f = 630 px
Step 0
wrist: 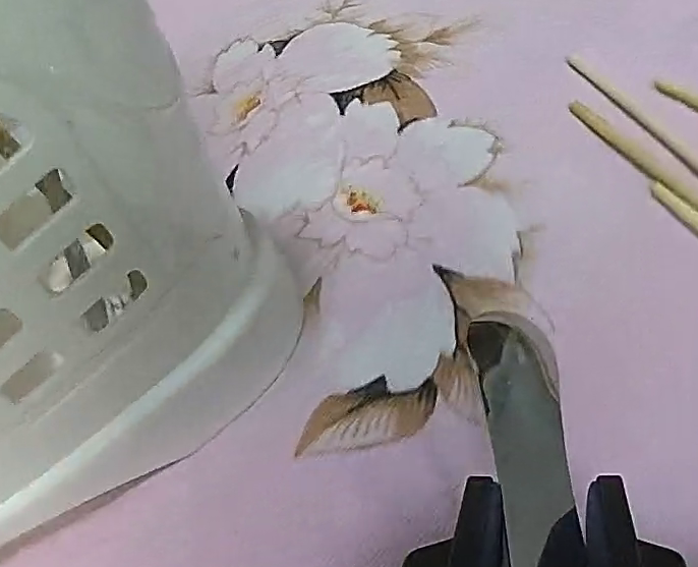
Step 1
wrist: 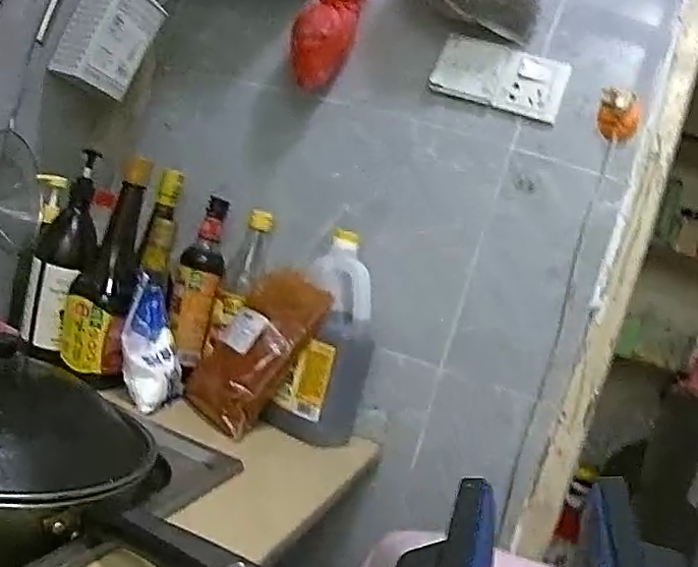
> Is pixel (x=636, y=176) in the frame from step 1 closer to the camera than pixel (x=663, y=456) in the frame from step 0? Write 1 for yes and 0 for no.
0
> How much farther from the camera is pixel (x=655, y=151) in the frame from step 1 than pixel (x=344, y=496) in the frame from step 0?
595mm
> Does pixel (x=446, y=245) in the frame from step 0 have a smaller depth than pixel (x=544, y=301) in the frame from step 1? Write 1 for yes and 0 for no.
1
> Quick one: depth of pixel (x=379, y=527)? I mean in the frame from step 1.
approximately 804mm
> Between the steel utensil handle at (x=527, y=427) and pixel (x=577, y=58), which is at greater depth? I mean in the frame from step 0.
pixel (x=577, y=58)
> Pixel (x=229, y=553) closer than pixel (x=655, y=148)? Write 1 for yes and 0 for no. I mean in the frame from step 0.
1
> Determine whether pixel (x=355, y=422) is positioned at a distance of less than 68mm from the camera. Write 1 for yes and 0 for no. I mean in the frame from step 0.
0
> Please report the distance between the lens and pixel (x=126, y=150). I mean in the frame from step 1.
approximately 917mm
